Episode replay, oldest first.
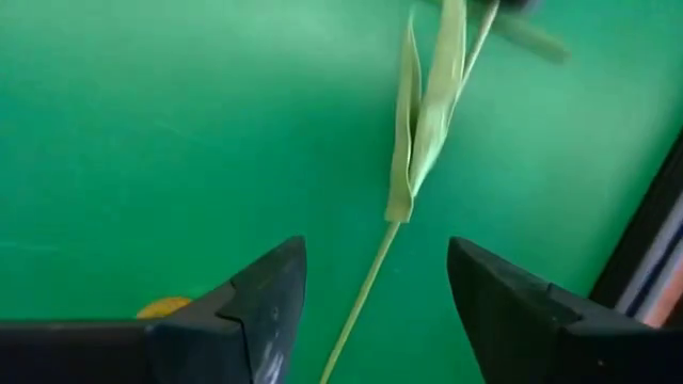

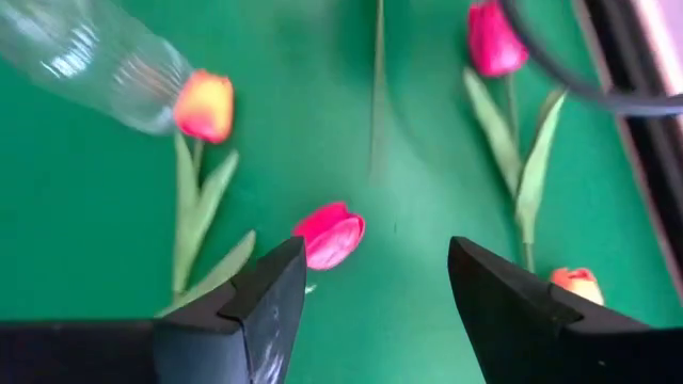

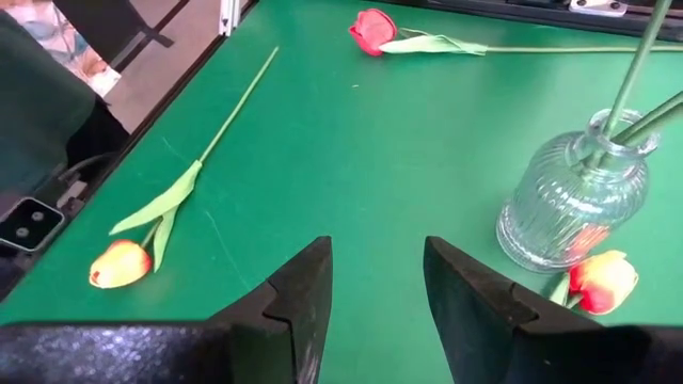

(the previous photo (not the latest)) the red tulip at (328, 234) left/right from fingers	Left 0.9 inches
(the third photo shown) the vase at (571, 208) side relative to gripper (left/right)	Right
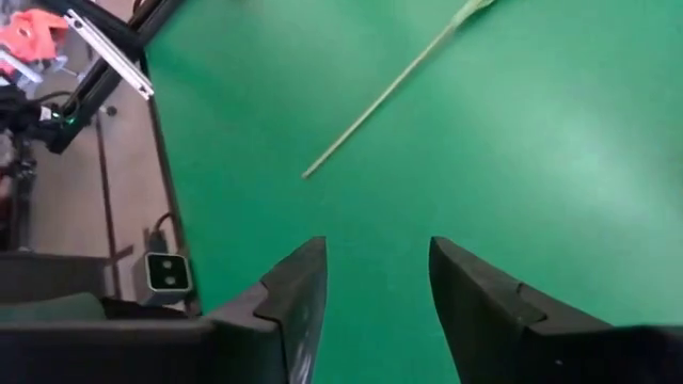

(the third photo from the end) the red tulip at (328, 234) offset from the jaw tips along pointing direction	4.1 inches
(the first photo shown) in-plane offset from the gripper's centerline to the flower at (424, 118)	Right 1.2 inches / up 1.2 inches
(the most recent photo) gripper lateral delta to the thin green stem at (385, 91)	Right 0.9 inches
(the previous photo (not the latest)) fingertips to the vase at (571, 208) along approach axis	3.3 inches
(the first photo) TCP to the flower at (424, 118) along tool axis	3.5 inches
